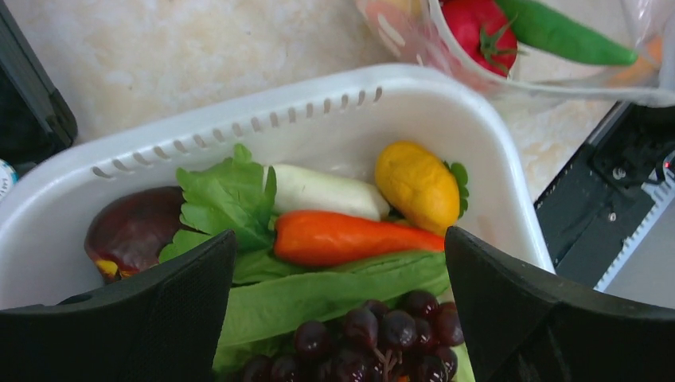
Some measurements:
Vertically in the frame, which direction is the white basket seen at (319, 123) from the long green pod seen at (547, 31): down or up?

down

Suppose the gripper slides to the right. Is it moving away from the yellow lemon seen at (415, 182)? Yes or no?

No

In the picture, would the long green pod be moved right or left to get to the yellow lemon?

left

Which direction, right or left, would a robot push the white basket seen at (319, 123) to get it to the long green pod?

right

